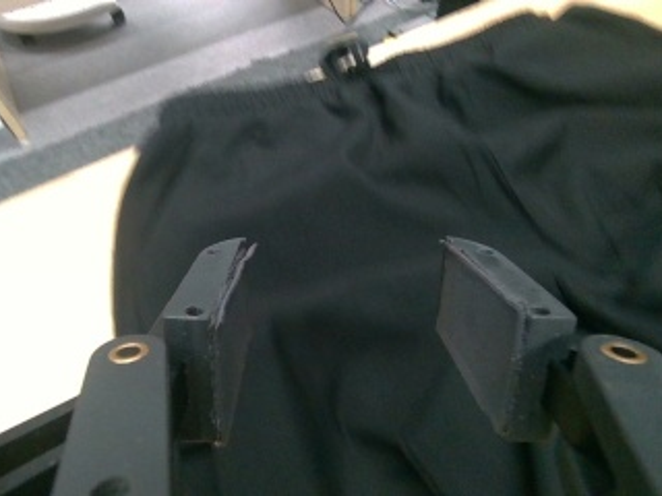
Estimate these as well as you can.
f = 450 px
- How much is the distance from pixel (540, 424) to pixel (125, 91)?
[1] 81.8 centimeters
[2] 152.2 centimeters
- [2] 152.2 centimeters
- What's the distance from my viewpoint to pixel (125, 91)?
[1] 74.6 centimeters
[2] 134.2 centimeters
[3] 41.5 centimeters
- [2] 134.2 centimeters
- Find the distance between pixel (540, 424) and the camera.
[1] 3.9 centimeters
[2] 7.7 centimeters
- [2] 7.7 centimeters
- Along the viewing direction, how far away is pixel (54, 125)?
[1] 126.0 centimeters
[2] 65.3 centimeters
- [1] 126.0 centimeters
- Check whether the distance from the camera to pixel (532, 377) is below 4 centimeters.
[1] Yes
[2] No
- [2] No
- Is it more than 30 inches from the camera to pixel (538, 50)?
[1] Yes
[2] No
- [2] No
